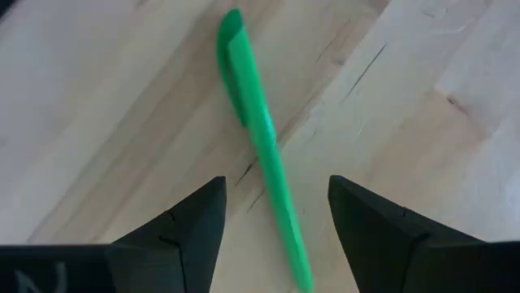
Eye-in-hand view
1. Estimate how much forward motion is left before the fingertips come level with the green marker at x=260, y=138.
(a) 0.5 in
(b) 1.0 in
b
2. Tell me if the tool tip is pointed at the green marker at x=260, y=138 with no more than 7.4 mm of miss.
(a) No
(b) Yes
a
